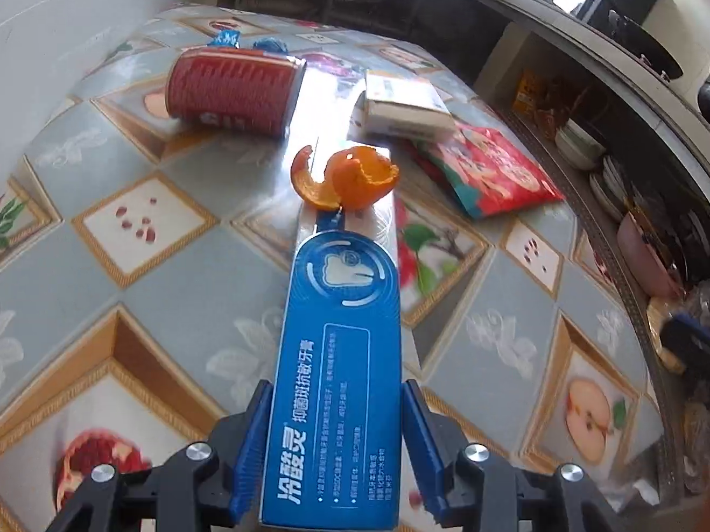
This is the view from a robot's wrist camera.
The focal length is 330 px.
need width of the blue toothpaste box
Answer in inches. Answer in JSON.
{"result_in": 1.7}
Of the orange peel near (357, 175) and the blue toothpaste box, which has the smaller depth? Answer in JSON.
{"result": "blue toothpaste box"}
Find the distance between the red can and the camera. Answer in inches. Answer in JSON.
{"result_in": 6.7}
